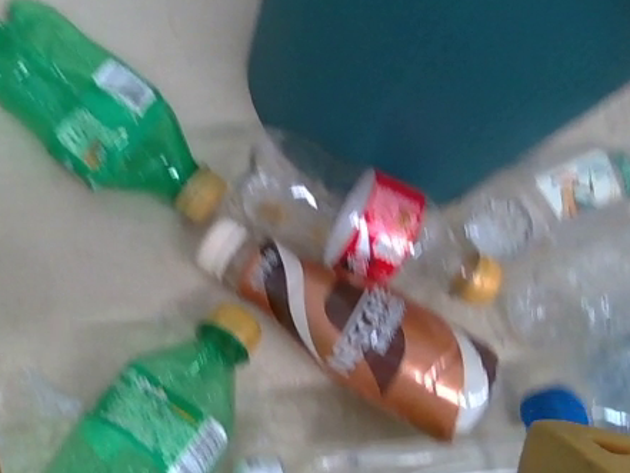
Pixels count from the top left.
Increasing the gripper's distance from the red-labelled bottle at pixel column 377, row 223 requires a lateral move to the left.
If the red-labelled bottle at pixel column 377, row 223 were picked up and set down at the green bottle at pixel column 120, row 472, it would have traveled across the image to the left.
Relative to the brown bottle at pixel column 377, row 343, the green bottle at pixel column 120, row 472 is on the left in the image.
the on-screen vertical direction for getting the green bottle at pixel column 120, row 472 to the brown bottle at pixel column 377, row 343 is up
the on-screen vertical direction for getting the red-labelled bottle at pixel column 377, row 223 to the brown bottle at pixel column 377, row 343 is down
